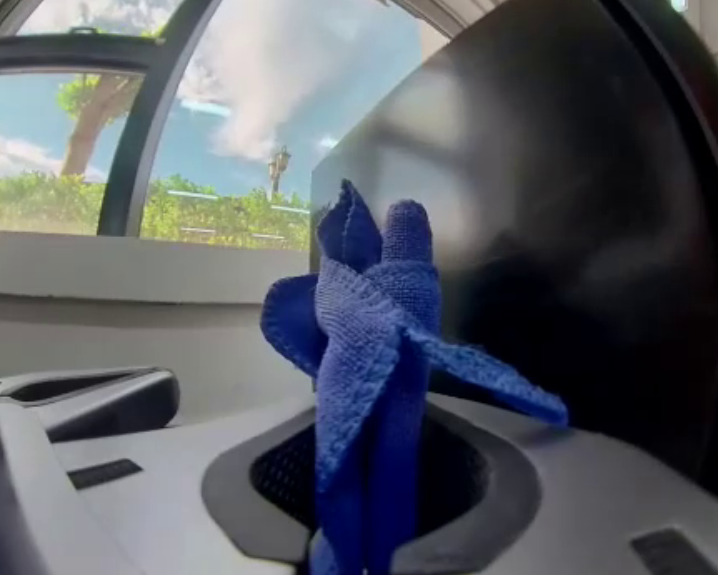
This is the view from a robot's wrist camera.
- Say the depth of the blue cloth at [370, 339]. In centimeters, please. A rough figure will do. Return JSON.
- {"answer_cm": 7}
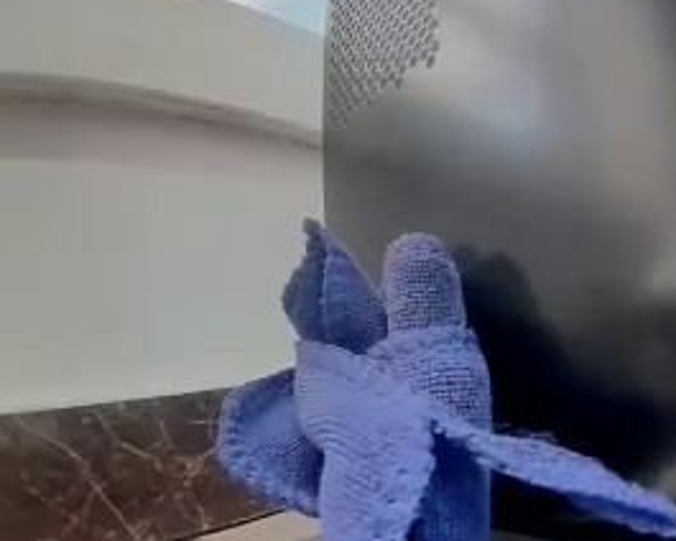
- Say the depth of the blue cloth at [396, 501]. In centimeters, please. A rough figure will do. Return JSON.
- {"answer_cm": 6}
